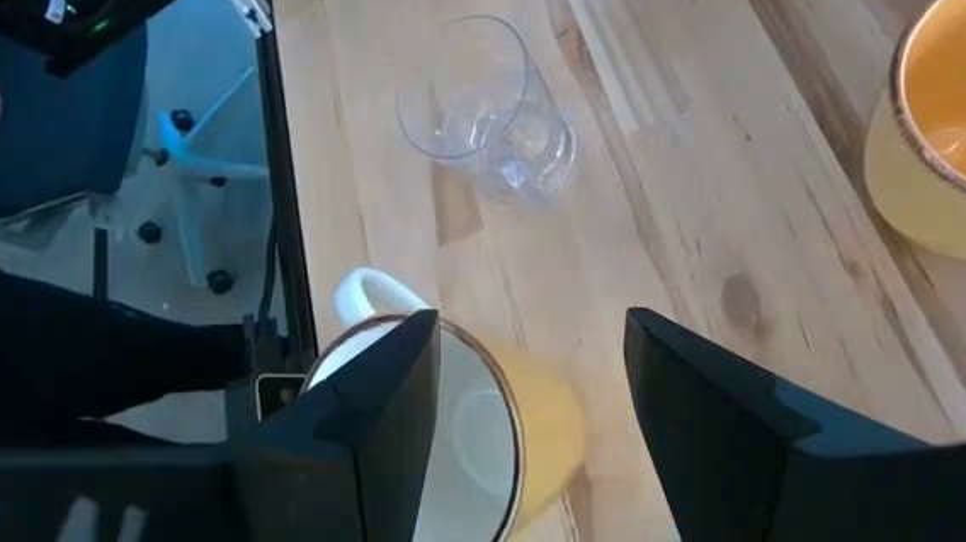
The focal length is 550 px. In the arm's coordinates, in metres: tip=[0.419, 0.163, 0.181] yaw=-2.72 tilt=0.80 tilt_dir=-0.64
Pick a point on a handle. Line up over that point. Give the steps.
Handle: pixel (368, 281)
Going straight down, the gripper lands at: (679, 381)
Error right in the picture: about -0.111 m
Error up in the picture: about 0.039 m
Picture right, in the arm's axes = (cos(yaw), sin(yaw)) = (cos(-2.72), sin(-2.72)) = (-0.912, -0.409)
Picture up, in the arm's axes = (-sin(yaw), cos(yaw)) = (0.409, -0.912)
Move = error right * picture right + error up * picture up = -0.111 * (-0.912, -0.409) + 0.039 * (0.409, -0.912) = (0.117, 0.010) m
New position = tip + move = (0.419, 0.163) + (0.117, 0.010) = (0.536, 0.173) m
Length of the move = sqrt(0.117^2 + 0.010^2) = 0.117 m
Lined up before moving (within 0.02 m)? 0.117 >= 0.02, so no
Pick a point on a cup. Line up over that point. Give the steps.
Cup: pixel (478, 111)
Going straight down, the gripper lands at: (679, 381)
Error right in the picture: about -0.104 m
Error up in the picture: about 0.169 m
Picture right, in the arm's axes = (cos(yaw), sin(yaw)) = (cos(-2.72), sin(-2.72)) = (-0.912, -0.409)
Picture up, in the arm's axes = (-sin(yaw), cos(yaw)) = (0.409, -0.912)
Move = error right * picture right + error up * picture up = -0.104 * (-0.912, -0.409) + 0.169 * (0.409, -0.912) = (0.164, -0.112) m
New position = tip + move = (0.419, 0.163) + (0.164, -0.112) = (0.583, 0.051) m
Length of the move = sqrt(0.164^2 + (-0.112)^2) = 0.199 m
Lined up before moving (within 0.02 m)? 0.199 >= 0.02, so no
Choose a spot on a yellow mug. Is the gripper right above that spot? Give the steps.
Yellow mug: pixel (939, 107)
Going straight down, the gripper lands at: (679, 381)
Error right in the picture: about 0.118 m
Error up in the picture: about 0.104 m
Picture right, in the arm's axes = (cos(yaw), sin(yaw)) = (cos(-2.72), sin(-2.72)) = (-0.912, -0.409)
Picture up, in the arm's axes = (-sin(yaw), cos(yaw)) = (0.409, -0.912)
Move = error right * picture right + error up * picture up = 0.118 * (-0.912, -0.409) + 0.104 * (0.409, -0.912) = (-0.065, -0.143) m
New position = tip + move = (0.419, 0.163) + (-0.065, -0.143) = (0.354, 0.020) m
Length of the move = sqrt((-0.065)^2 + (-0.143)^2) = 0.157 m
Lined up (within 0.02 m)? 0.157 >= 0.02, so no
